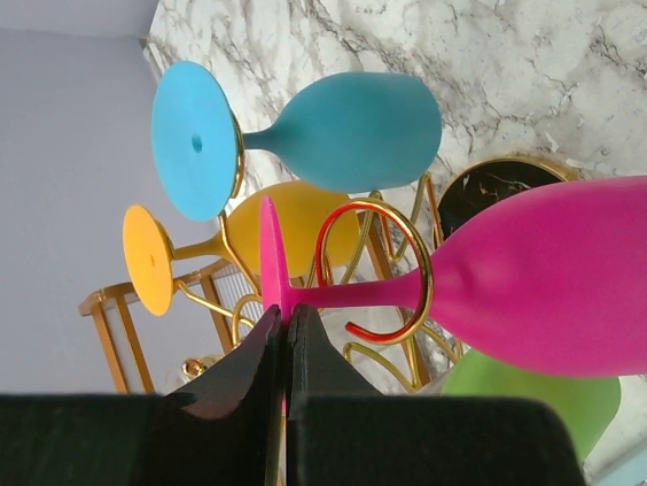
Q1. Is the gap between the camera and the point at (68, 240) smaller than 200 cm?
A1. Yes.

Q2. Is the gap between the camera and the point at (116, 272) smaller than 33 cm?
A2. No.

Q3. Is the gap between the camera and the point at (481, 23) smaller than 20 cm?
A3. No.

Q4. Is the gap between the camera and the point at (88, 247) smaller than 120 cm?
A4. Yes.

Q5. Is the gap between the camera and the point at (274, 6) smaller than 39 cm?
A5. No.

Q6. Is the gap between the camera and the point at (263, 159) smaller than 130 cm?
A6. Yes.

